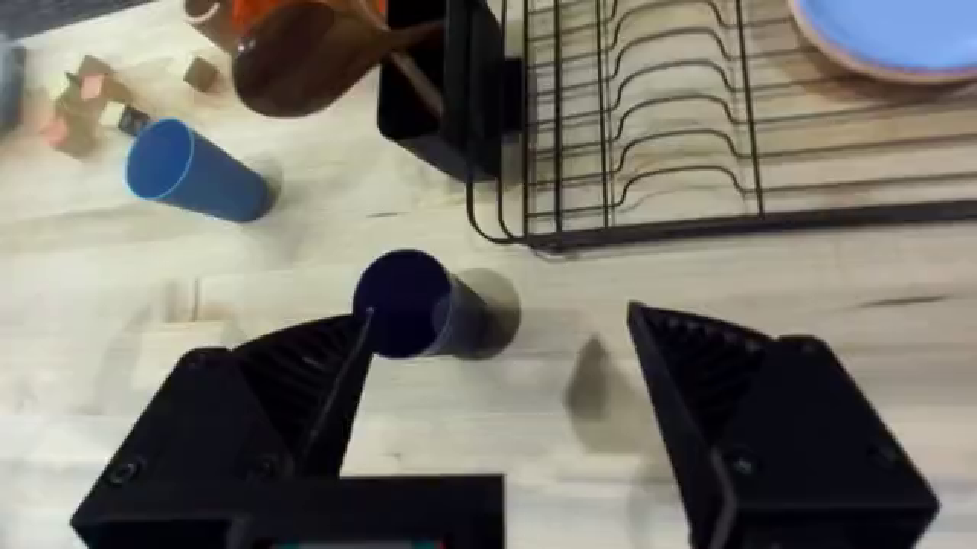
width of the blue cup at (211,185) in scene: 2.5 in.
viewer distance to the blue cup at (211,185): 19.6 in.
